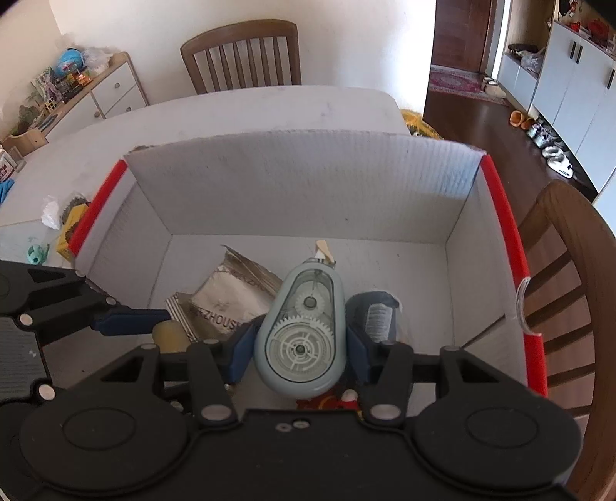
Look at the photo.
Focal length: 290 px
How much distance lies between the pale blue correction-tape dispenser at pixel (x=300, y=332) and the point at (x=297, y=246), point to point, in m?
0.130 metres
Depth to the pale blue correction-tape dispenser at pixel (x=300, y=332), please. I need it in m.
0.132 metres
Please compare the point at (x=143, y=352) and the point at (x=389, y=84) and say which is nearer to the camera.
the point at (x=143, y=352)
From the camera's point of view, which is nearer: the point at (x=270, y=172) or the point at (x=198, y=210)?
the point at (x=270, y=172)
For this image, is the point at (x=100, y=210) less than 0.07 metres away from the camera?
no
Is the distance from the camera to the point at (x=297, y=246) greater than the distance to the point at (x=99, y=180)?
no
